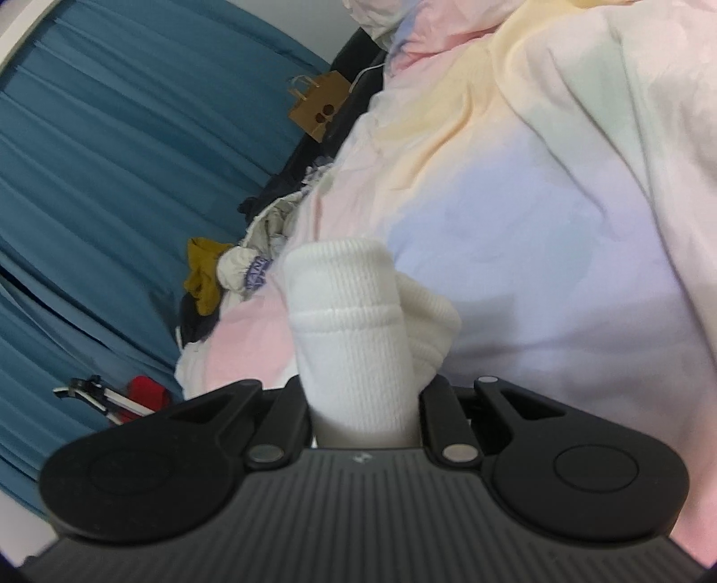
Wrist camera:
**If I'm looking through this camera, how far away is point x=175, y=398? Tell me briefly.**
Estimated at 1370 millimeters.

**distance from camera to point x=216, y=259? Tell me briefly.**
1039 millimeters from the camera.

**how much further is point x=348, y=118 than point x=624, y=218 from the cam
Answer in a sentence.**
It's 687 millimeters farther away.

